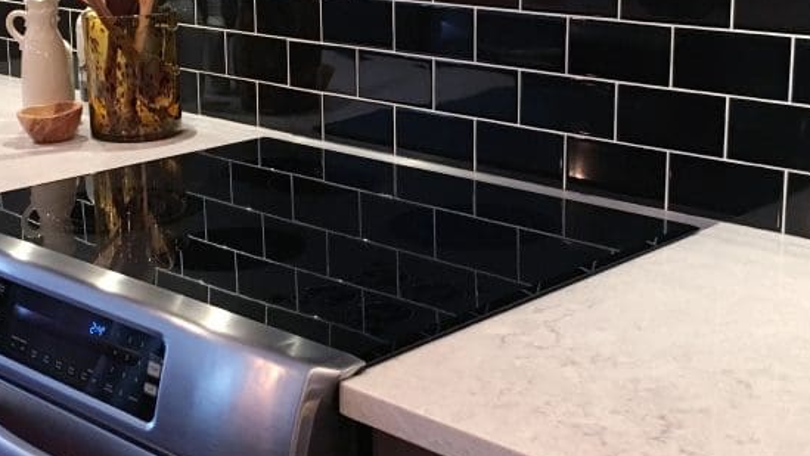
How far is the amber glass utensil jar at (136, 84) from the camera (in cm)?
206.1
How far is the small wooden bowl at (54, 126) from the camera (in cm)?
206.4
